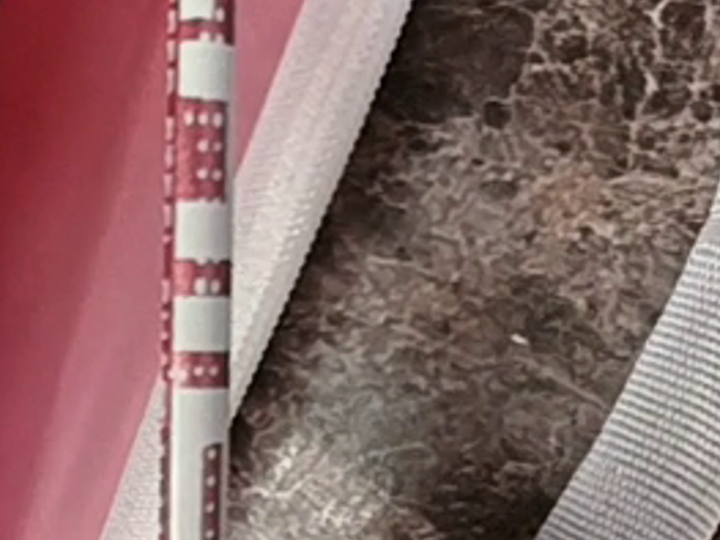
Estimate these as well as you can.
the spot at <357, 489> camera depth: 0.124 m
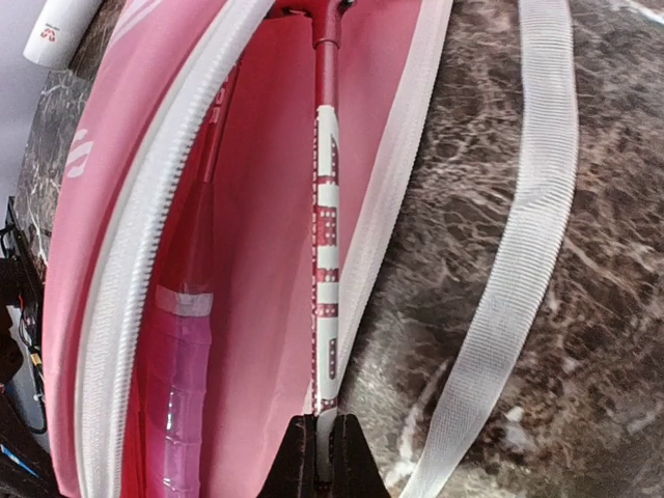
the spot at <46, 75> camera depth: 0.405 m
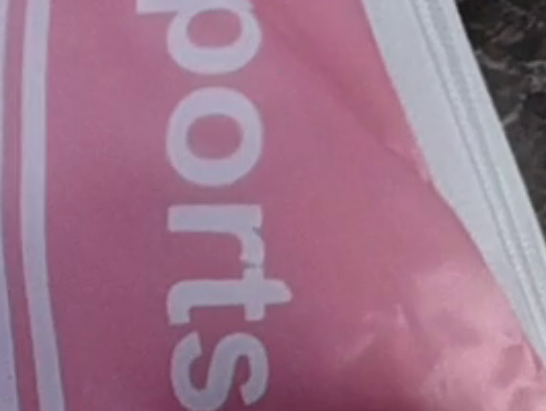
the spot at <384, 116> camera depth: 0.115 m
